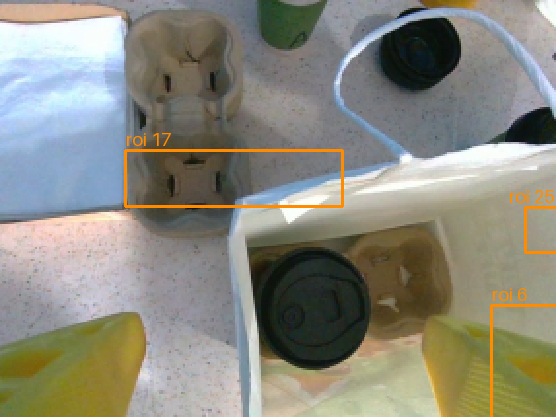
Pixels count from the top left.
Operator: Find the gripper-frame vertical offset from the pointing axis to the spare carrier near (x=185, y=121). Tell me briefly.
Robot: I'd say 0.004 m up.
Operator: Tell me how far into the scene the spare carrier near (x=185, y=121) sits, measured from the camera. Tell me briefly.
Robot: 0.302 m or so.
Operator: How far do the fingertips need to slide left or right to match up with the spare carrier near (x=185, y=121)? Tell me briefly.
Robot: My estimate is 0.088 m left.
